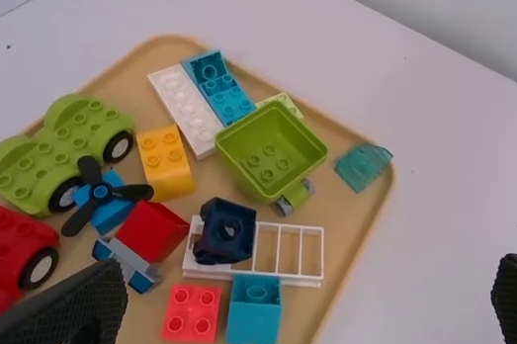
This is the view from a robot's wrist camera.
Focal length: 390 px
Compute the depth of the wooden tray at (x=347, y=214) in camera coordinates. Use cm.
31.5 cm.
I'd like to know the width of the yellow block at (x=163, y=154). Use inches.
1.3 in.
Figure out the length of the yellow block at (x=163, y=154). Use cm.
5.5 cm.
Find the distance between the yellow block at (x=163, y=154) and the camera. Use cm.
29.4 cm.
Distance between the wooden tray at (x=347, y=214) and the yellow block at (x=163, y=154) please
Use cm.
15.2 cm.
